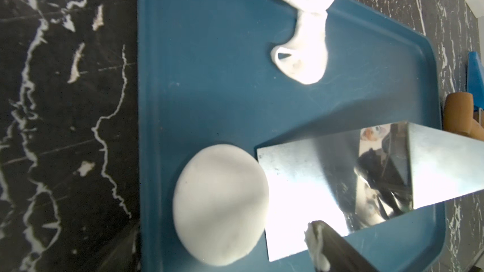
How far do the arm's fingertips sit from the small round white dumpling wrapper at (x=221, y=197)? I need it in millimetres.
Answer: approximately 17 millimetres
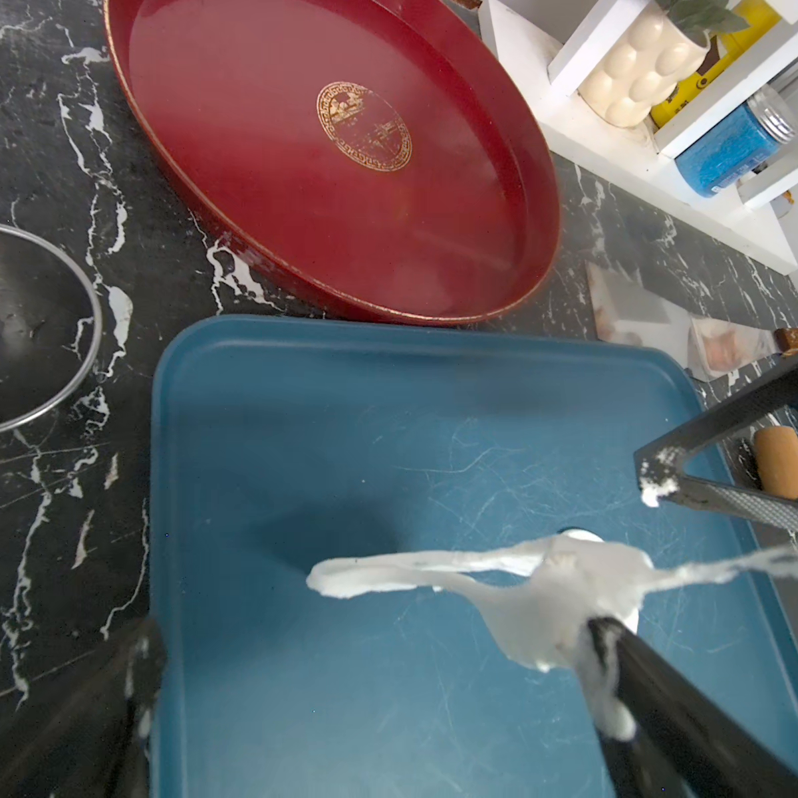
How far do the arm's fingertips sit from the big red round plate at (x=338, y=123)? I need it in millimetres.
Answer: approximately 291 millimetres
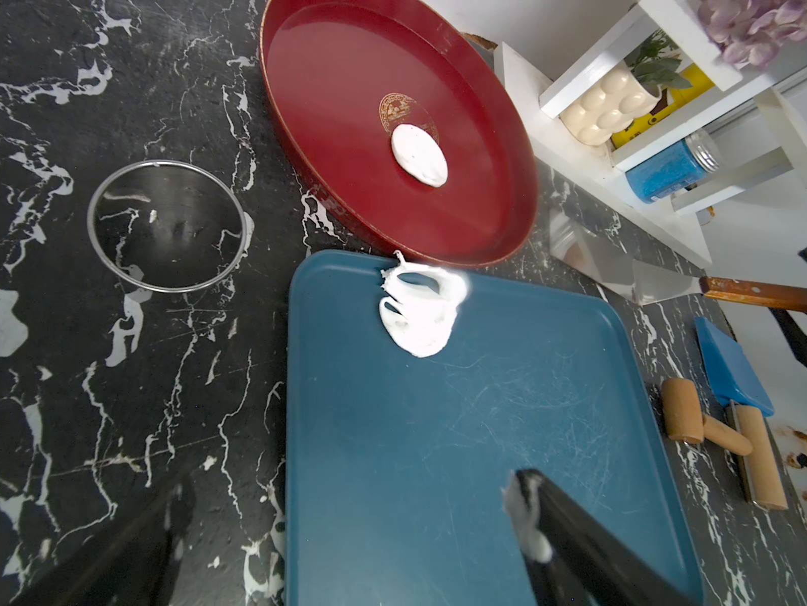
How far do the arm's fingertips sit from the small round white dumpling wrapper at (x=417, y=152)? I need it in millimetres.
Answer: approximately 293 millimetres
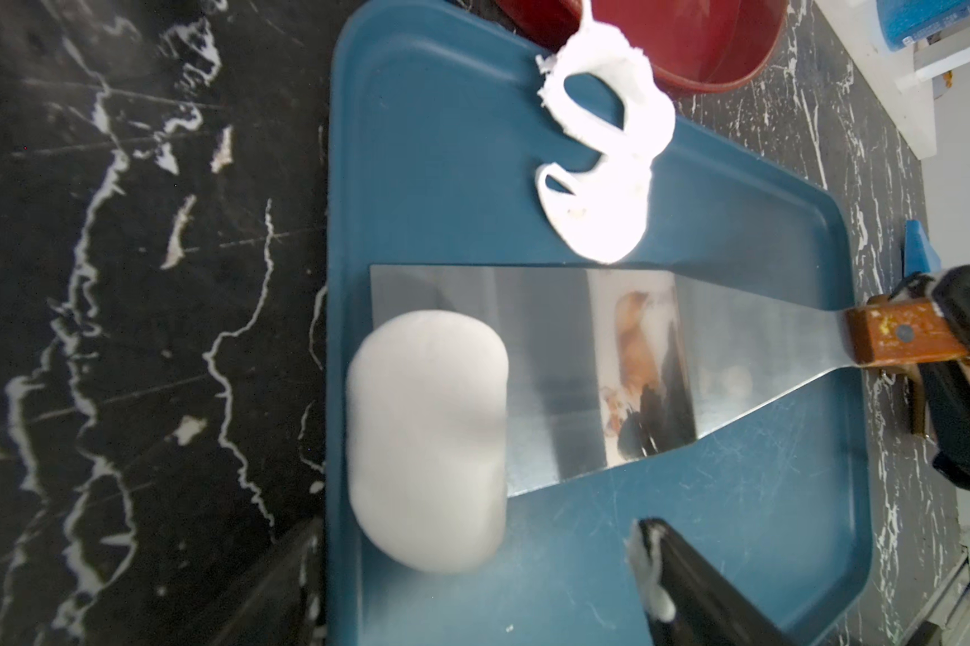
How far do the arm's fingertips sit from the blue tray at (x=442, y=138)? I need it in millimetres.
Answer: approximately 118 millimetres
